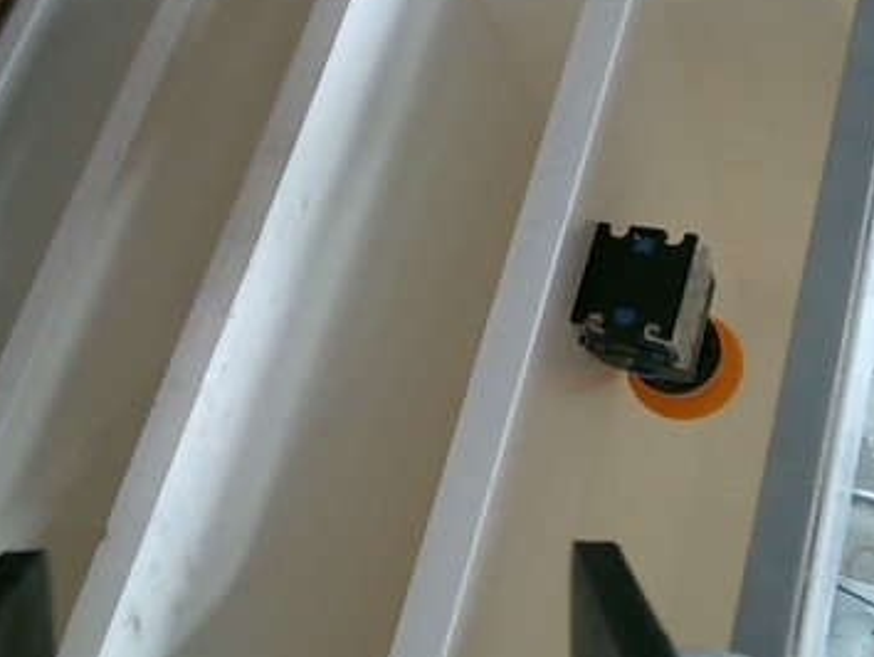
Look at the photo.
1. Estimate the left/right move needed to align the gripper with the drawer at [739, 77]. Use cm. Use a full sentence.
The off-center distance of the drawer at [739, 77] from the gripper centerline is 12.8 cm right.
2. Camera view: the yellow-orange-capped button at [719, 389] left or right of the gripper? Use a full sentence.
In this image, the yellow-orange-capped button at [719, 389] sits on the gripper's right.
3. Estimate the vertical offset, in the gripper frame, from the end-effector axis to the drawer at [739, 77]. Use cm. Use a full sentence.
The TCP, moving up or down in the end effector's frame to center on the drawer at [739, 77], needs to go 9.2 cm up.
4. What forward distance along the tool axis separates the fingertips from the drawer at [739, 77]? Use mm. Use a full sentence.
Counting only the direction the gripper points, the drawer at [739, 77] is ahead of the jaw tips by 154 mm.
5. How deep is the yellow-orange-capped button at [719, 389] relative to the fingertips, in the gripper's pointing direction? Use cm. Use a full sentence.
The forward distance from the fingertips along the gripper's axis to the yellow-orange-capped button at [719, 389] is 13.5 cm.
